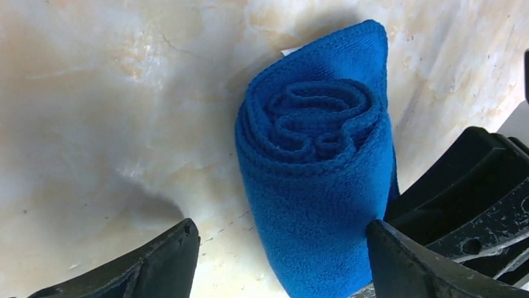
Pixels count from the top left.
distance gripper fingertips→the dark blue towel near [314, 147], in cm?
3.9
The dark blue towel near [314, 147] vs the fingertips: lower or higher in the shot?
higher
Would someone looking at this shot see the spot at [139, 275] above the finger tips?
no
